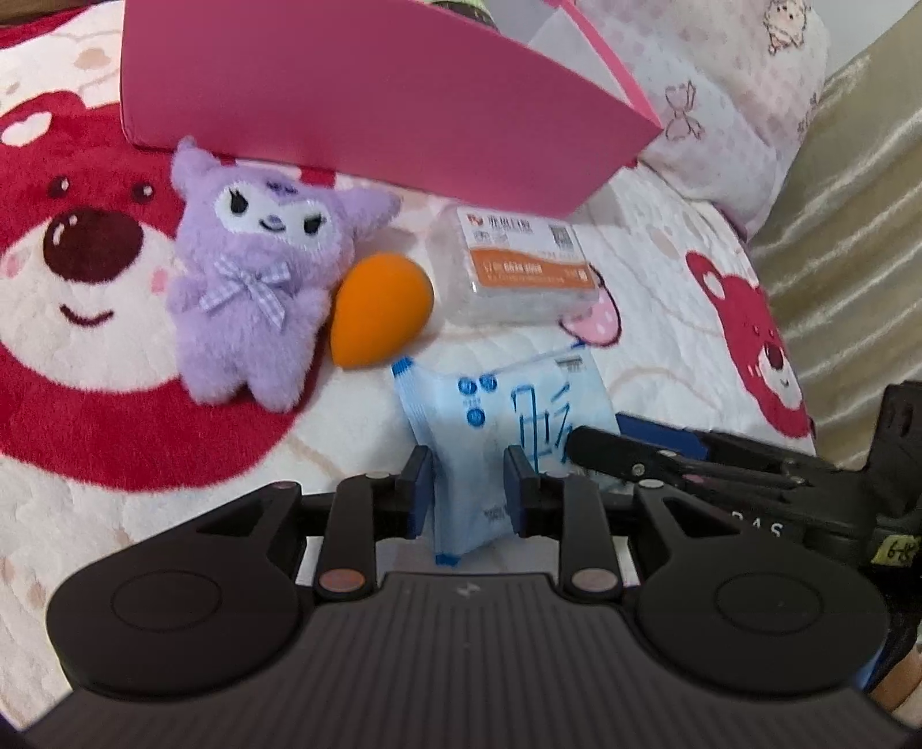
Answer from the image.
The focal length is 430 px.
Which thirds line would the purple plush toy have to cross the centre of the frame to reach: left or right? Right
Which side should I shove the purple plush toy from, right or left, so it slides out of the frame across the more distant side edge? Left
